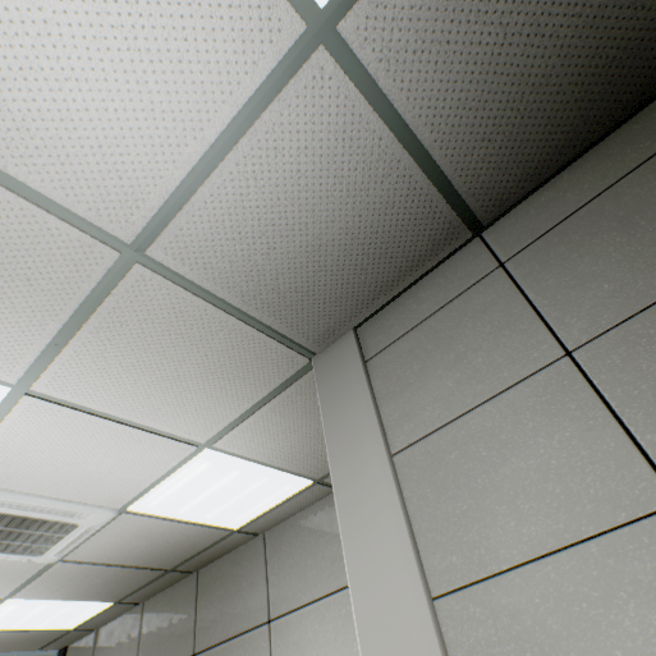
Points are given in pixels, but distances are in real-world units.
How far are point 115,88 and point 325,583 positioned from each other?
3175 millimetres

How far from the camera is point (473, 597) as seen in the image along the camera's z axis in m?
1.14

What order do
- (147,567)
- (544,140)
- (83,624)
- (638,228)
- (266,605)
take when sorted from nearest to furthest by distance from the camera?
1. (638,228)
2. (544,140)
3. (266,605)
4. (147,567)
5. (83,624)

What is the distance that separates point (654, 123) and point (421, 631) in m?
1.87

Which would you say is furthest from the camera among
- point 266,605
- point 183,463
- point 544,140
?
point 266,605

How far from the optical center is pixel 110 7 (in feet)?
3.62

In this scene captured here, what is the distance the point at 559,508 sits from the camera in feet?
3.58

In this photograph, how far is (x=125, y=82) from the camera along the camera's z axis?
1.22m

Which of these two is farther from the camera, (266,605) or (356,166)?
(266,605)

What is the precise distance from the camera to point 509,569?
1.11 meters

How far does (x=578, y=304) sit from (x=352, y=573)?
120cm

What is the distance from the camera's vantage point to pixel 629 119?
1.50 meters

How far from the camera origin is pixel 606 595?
940 mm

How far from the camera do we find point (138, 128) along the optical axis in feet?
4.28

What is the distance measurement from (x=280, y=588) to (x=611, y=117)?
12.0 feet

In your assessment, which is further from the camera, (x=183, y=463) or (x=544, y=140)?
(x=183, y=463)

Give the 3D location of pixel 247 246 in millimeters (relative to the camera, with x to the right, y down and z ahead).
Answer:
(-313, -319, 1637)

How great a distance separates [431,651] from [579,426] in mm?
770

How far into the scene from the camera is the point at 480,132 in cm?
145

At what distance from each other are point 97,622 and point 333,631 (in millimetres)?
3536

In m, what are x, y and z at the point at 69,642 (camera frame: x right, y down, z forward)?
(-3.17, 3.89, 5.11)

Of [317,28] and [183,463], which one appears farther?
[183,463]

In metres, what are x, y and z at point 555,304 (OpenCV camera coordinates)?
(0.79, -0.08, 1.37)
